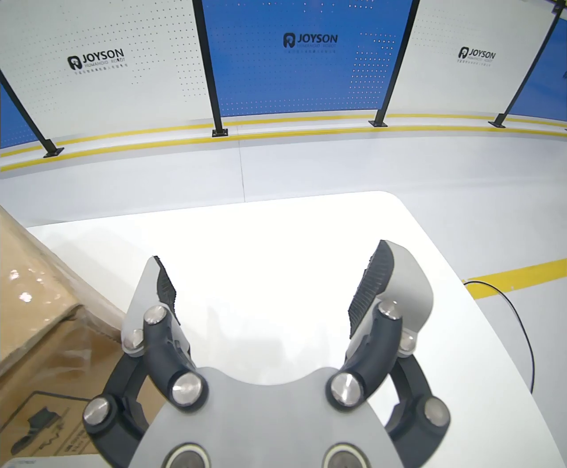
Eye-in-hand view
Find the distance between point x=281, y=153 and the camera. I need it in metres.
1.6
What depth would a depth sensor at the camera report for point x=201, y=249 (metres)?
0.3
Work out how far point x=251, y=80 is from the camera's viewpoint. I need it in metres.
1.6
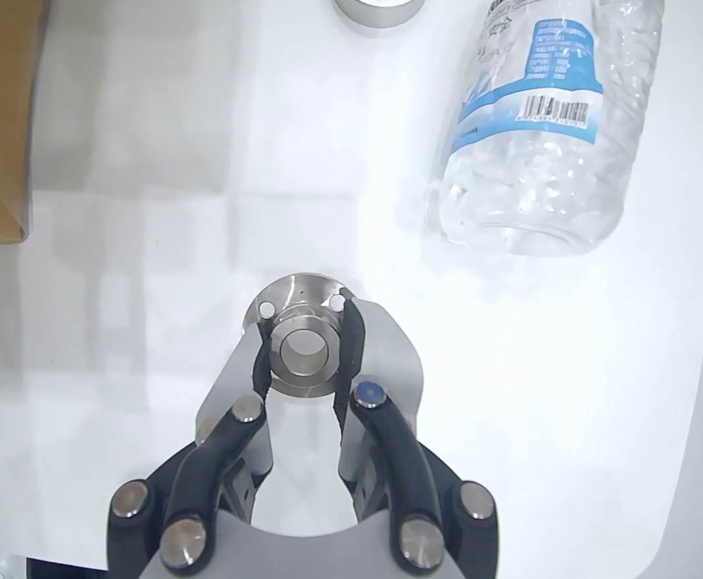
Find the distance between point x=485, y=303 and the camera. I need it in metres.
0.2
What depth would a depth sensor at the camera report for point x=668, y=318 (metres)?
0.2
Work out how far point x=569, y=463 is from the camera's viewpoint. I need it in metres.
0.2
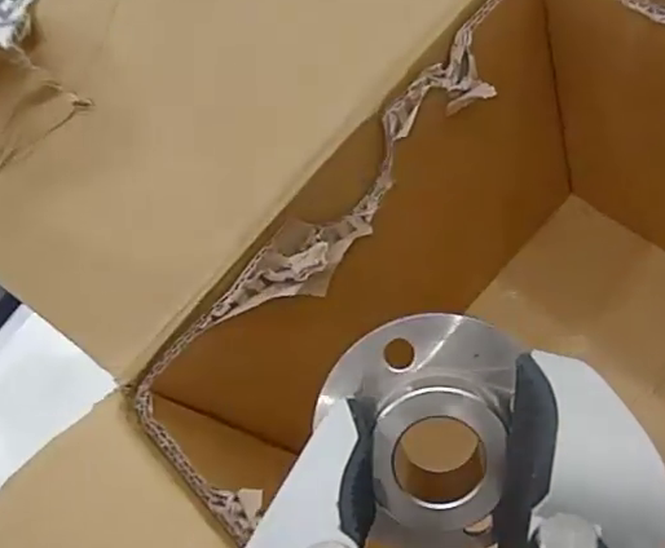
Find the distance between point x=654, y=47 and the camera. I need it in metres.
0.2
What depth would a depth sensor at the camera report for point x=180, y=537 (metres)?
0.2
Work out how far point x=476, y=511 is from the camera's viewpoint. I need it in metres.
0.1
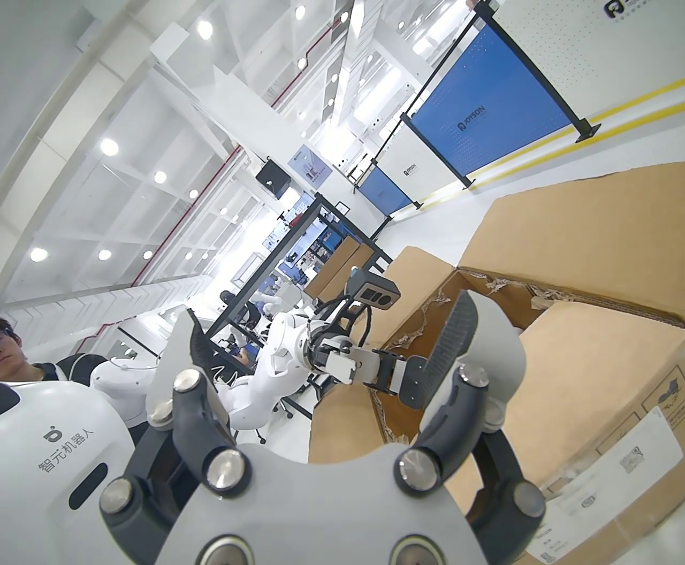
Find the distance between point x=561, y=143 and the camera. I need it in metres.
1.8
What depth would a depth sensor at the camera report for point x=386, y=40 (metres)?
4.4
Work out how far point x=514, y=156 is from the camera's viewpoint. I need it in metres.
2.3
